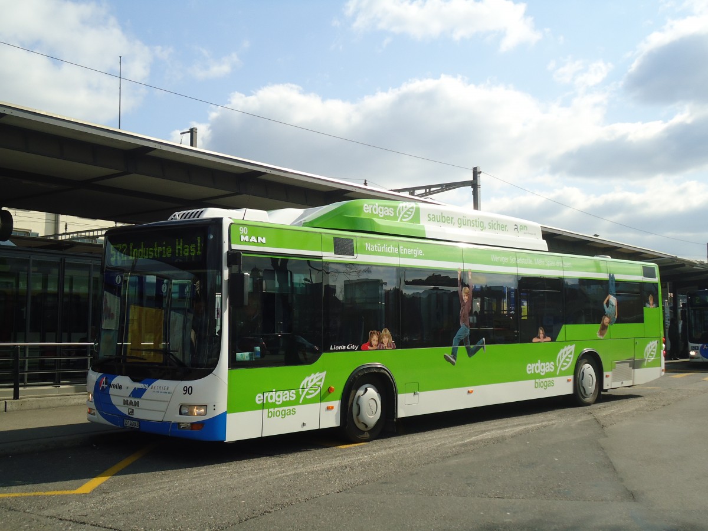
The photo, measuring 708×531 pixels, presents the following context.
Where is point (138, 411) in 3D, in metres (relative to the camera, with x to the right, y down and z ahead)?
(-2.59, 1.76, 8.38)

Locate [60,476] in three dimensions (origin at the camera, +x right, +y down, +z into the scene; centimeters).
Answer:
(-320, 230, 759)

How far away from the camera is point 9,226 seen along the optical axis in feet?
57.8

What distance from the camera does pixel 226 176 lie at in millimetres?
15961

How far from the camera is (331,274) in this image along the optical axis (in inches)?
372

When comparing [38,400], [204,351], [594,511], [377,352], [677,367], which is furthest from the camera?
[677,367]

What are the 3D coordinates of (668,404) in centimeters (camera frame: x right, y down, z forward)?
(663, 293, 1472)

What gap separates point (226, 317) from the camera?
26.5ft

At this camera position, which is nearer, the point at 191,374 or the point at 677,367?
the point at 191,374

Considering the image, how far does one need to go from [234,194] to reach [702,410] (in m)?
11.1

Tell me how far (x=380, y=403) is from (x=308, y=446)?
1173mm

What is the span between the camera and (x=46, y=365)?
16.0 meters

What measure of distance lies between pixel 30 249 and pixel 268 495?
11.1 metres

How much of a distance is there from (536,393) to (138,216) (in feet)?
43.6

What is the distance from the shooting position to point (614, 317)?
14.9 metres

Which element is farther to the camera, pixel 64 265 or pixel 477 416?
pixel 64 265

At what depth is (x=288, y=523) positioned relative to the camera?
5762 millimetres

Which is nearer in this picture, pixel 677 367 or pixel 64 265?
pixel 64 265

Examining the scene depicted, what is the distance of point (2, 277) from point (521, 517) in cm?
1290

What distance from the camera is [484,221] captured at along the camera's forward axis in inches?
500

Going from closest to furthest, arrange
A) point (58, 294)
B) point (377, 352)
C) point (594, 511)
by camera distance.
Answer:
point (594, 511) → point (377, 352) → point (58, 294)

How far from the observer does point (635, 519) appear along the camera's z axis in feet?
19.5

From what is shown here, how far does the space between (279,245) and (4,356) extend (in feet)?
30.8
